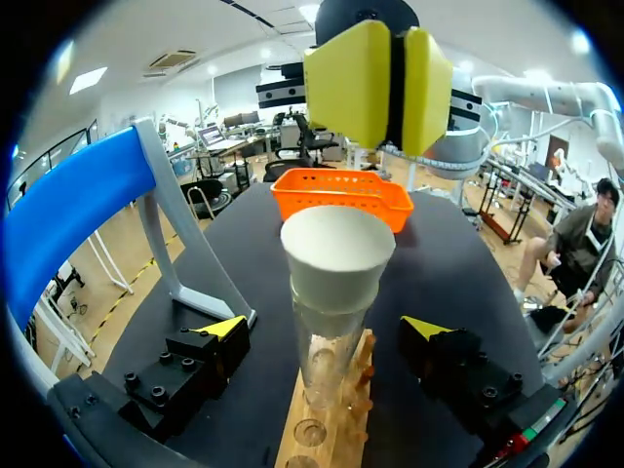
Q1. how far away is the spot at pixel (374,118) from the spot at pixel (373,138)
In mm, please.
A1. 9 millimetres

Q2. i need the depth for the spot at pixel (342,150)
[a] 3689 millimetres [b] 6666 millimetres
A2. [a]

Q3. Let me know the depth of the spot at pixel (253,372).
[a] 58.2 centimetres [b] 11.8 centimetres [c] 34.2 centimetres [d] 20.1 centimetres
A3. [d]

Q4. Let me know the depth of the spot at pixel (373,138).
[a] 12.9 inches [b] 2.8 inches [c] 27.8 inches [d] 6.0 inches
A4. [b]

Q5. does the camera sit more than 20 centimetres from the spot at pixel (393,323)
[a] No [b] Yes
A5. [b]

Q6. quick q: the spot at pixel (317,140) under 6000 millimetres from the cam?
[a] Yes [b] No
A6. [a]

